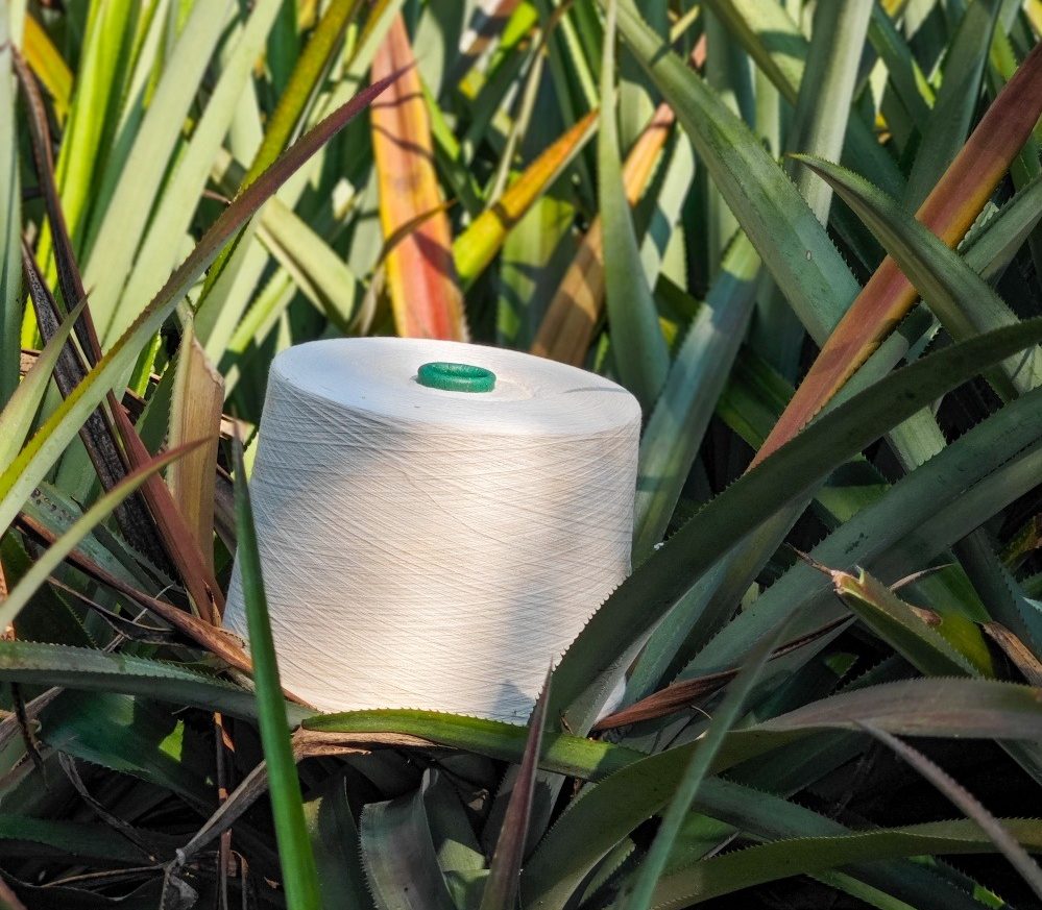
Question: Report the depth value at the point at (x=890, y=777).
Answer: roughly 959 millimeters

Question: Roughly how much farther back than the green leaf seen at (x=272, y=714) is the spool of white thread seen at (x=434, y=522)?
Answer: roughly 132 millimeters

Question: Depth reading at the orange dried leaf seen at (x=414, y=199)?
Answer: roughly 1420 millimeters

Question: Compute the depth of the point at (x=445, y=28) in camera coordinates.
Answer: roughly 1611 millimeters

Question: What is the true 3D distance from the point at (x=337, y=742) to the green leaf seen at (x=272, y=714)?
Answer: roughly 112 millimeters

Question: Which of the point at (x=574, y=182) and the point at (x=337, y=742) is at the greater distance from the camera?
Answer: the point at (x=574, y=182)

Question: dist the spool of white thread seen at (x=434, y=522) to the orange dried leaf seen at (x=414, y=199)?
Answer: roughly 580 millimeters

